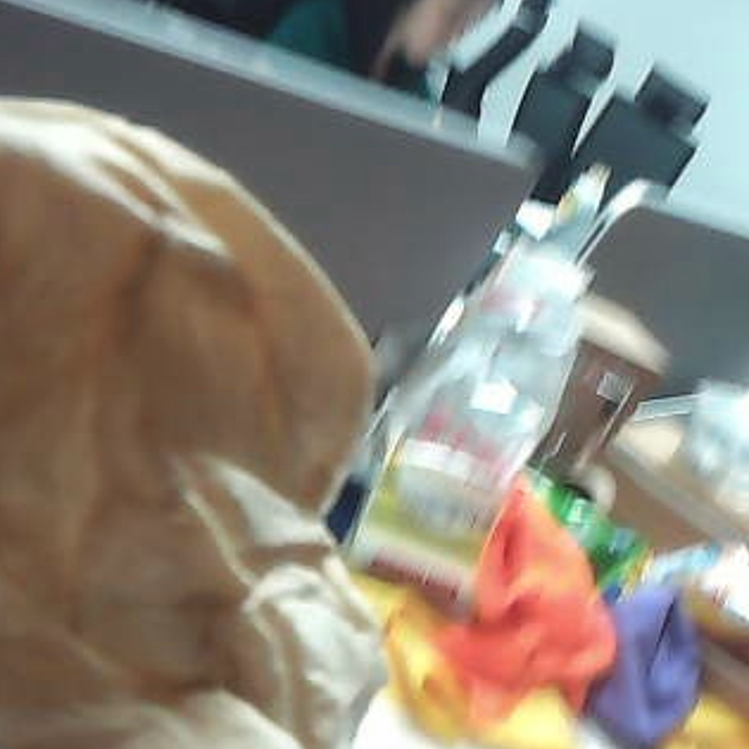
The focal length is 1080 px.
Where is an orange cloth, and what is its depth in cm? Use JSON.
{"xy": [540, 628], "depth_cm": 82.1}
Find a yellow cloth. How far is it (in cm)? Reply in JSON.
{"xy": [536, 733], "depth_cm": 79.9}
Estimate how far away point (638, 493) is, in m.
1.142
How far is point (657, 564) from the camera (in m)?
0.961
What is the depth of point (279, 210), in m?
0.667
